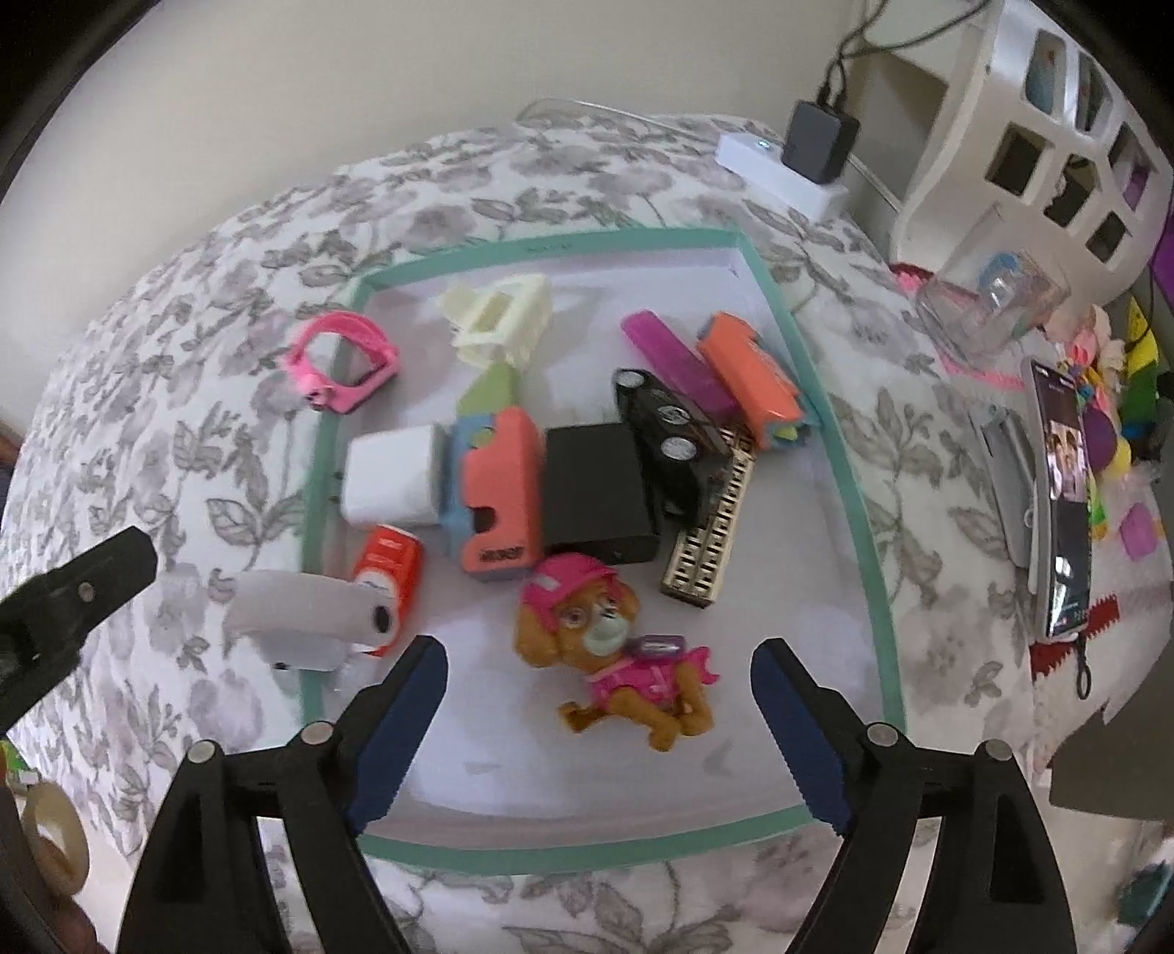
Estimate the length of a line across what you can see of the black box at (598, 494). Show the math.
Physical span ≈ 3.8 cm
Edges: (542, 499), (648, 491)
Apparent span = √((648 − 542)² + (499 − 491)²) = 106 px
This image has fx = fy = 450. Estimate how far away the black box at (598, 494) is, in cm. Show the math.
Depth = focal length × physical span ÷ apparent span = 450 × 3.8 ÷ 106 = 16.1 cm
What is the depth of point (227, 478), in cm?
20.6
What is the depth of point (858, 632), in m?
0.166
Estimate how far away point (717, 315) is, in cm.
18.9
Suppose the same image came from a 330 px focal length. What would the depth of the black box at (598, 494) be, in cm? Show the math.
Depth = focal length × physical span ÷ apparent span = 330 × 3.8 ÷ 106 = 11.8 cm
